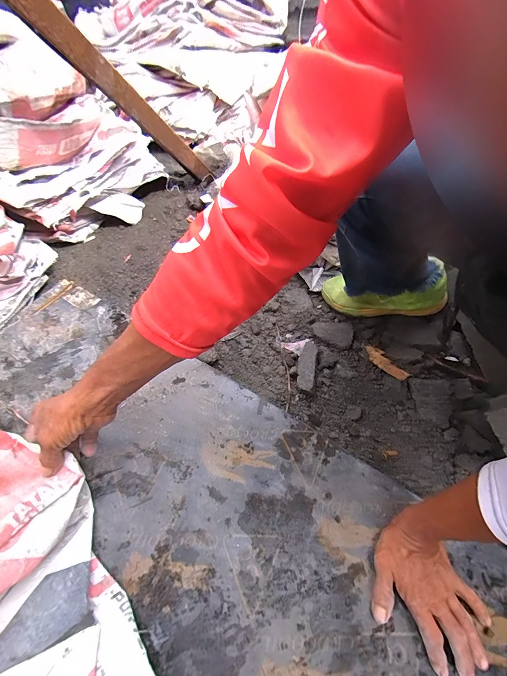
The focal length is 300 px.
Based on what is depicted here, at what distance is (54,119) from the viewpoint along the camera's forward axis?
2.178ft

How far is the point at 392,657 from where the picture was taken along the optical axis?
36.3 centimetres

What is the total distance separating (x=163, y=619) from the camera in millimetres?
360

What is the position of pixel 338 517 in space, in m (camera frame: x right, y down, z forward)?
(0.125, 0.263, 0.441)

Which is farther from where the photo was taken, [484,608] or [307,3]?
[307,3]

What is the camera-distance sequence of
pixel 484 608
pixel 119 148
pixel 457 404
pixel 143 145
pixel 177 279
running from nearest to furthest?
pixel 177 279 → pixel 484 608 → pixel 457 404 → pixel 119 148 → pixel 143 145

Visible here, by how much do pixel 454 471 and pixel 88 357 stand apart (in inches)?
25.80

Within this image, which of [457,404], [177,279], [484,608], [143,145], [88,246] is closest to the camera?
[177,279]

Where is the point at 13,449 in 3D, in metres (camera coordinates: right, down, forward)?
(-0.288, 0.134, 0.361)

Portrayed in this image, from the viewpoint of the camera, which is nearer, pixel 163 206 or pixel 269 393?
pixel 269 393

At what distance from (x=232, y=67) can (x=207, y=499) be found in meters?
1.33

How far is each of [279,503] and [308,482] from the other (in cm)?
5.6

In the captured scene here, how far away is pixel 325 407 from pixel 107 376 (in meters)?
0.39

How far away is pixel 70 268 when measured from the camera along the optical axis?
70.5 centimetres

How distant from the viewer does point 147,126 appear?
71.0cm

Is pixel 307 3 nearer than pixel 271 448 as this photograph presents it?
No

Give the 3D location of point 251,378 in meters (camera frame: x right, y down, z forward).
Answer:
(-0.003, 0.080, 0.595)

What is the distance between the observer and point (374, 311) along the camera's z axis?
674 millimetres

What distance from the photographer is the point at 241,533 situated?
415mm

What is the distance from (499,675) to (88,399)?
0.59 metres

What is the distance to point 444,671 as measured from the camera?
1.162ft

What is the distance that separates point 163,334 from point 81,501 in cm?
27.7

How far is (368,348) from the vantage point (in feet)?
2.15
